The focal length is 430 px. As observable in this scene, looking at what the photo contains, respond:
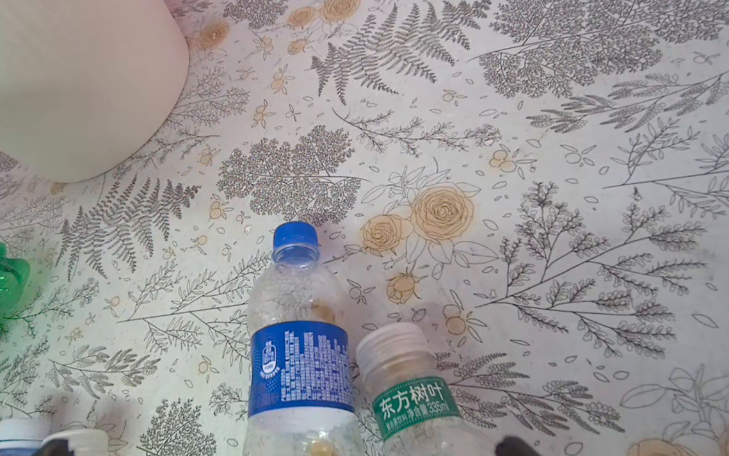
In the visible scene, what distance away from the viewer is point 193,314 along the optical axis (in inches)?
12.14

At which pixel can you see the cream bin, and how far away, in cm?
[75,44], 30.7 cm

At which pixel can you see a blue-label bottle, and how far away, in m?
[298, 371], 0.219 m

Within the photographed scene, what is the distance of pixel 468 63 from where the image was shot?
0.354 metres

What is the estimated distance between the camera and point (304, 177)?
341mm

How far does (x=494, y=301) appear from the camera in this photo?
0.894 ft

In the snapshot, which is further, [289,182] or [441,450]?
[289,182]

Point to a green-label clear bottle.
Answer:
[415, 410]

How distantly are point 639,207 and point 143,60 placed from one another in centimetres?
39.3

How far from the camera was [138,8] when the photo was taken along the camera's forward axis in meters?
0.355

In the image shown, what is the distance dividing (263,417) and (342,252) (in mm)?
124

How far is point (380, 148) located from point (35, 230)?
1.164ft

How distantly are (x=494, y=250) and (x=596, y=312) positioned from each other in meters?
0.059

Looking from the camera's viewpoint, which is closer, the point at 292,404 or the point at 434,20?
the point at 292,404

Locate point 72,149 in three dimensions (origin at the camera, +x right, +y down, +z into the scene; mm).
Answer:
(-276, -69, 362)

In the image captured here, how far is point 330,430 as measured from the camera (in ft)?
0.705

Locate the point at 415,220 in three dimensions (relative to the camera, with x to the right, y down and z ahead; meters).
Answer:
(0.032, -0.005, 0.305)

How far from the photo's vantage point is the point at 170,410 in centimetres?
28.0

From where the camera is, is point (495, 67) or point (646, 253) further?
point (495, 67)

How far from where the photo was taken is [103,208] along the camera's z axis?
0.378m
